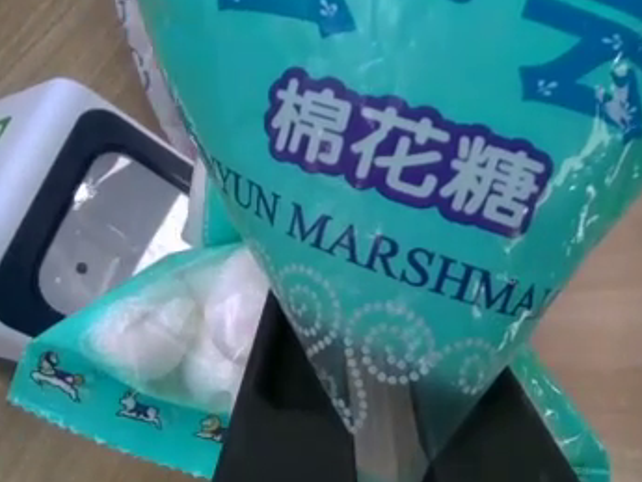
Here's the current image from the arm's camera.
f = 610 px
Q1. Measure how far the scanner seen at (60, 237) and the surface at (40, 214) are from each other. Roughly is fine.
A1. 10 mm

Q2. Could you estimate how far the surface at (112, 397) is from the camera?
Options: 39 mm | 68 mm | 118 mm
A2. 118 mm

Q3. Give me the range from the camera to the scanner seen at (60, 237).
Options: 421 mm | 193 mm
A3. 193 mm

